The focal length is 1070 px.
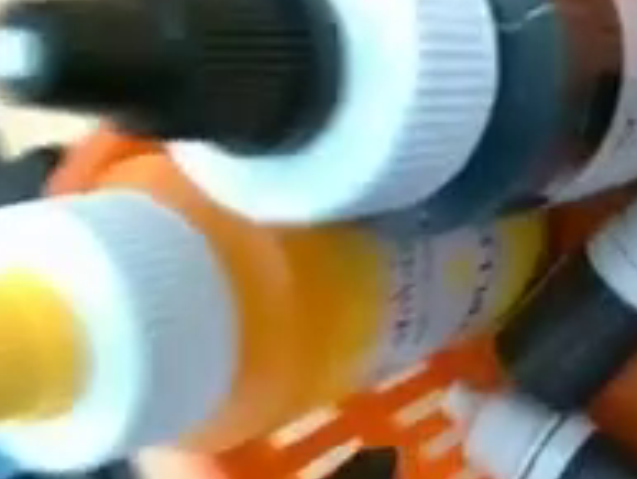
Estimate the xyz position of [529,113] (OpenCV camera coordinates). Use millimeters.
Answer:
(23, -13, 113)

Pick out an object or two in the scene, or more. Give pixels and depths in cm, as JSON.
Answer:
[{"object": "yellow-nozzled squeeze bottle", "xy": [209, 318], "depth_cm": 11.3}, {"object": "white collar", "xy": [407, 37], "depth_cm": 10.1}]

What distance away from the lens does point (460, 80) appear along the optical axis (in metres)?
0.105

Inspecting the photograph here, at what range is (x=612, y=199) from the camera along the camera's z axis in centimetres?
16.9

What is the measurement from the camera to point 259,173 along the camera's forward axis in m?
0.111

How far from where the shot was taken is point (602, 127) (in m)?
0.125

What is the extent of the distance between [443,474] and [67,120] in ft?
0.366

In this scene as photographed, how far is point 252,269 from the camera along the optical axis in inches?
4.64

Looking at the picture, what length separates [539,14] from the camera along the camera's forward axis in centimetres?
11.2

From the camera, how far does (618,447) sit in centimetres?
17.0

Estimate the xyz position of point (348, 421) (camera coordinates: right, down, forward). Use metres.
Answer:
(0.005, 0.030, 0.177)

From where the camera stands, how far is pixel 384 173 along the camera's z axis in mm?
105
